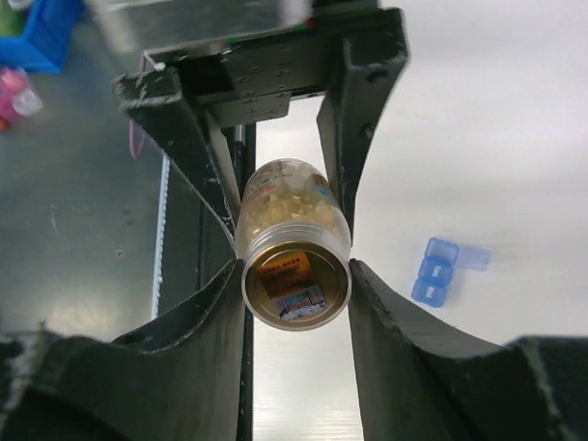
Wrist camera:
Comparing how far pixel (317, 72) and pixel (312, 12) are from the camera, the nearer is pixel (312, 12).
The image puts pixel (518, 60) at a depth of 0.565m.
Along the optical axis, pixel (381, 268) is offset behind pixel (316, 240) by 0.374m.
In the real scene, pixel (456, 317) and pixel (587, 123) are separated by 0.337m, point to point.
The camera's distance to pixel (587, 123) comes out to 0.521m.
